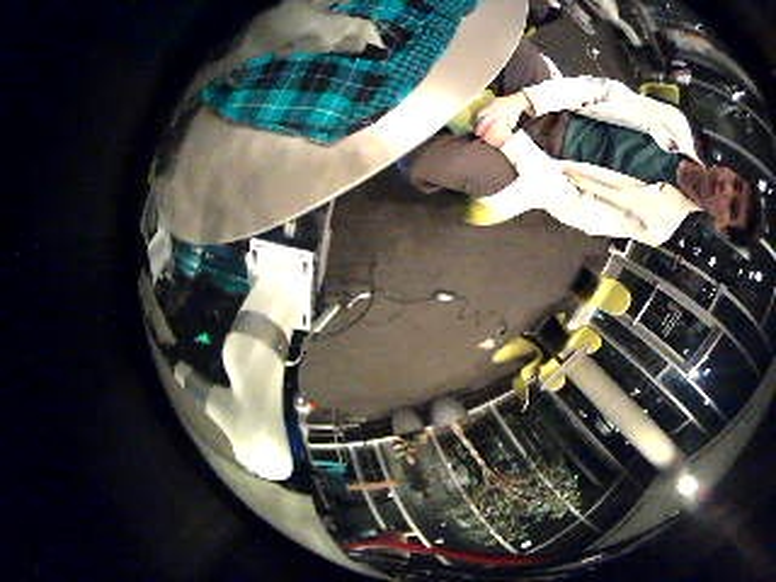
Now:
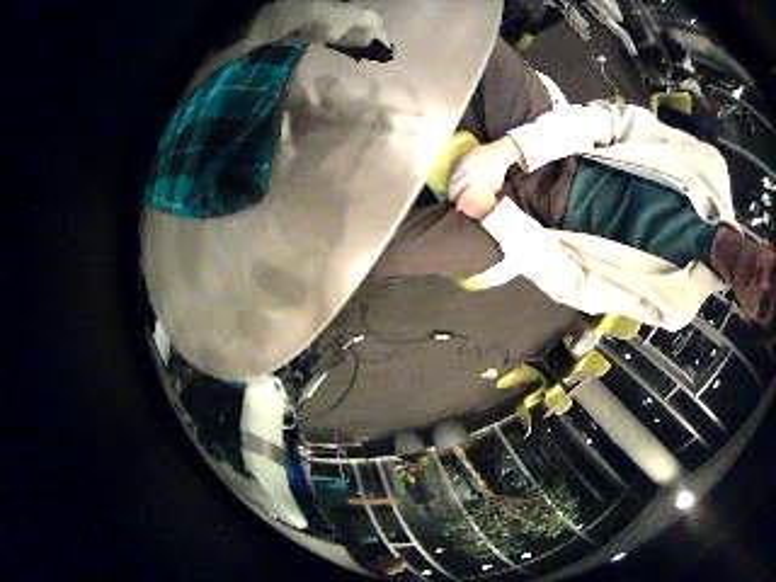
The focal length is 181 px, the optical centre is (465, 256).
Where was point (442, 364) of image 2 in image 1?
[443, 329]
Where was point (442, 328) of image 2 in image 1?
[445, 288]
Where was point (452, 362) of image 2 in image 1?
[452, 327]
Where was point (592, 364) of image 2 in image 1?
[585, 338]
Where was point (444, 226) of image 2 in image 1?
[469, 150]
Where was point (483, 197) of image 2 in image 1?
[502, 131]
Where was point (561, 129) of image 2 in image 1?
[558, 91]
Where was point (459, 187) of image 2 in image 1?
[482, 124]
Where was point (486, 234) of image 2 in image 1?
[503, 156]
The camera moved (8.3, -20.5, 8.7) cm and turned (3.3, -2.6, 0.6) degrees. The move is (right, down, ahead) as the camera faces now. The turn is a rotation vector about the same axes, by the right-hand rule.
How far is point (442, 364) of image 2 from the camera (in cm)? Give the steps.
Same point in image 1: (443, 329)
Lens distortion: too large to triangulate
Depth ≈ 146.3 cm
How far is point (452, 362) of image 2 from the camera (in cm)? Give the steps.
Same point in image 1: (452, 327)
Lens distortion: too large to triangulate
Depth ≈ 150.3 cm
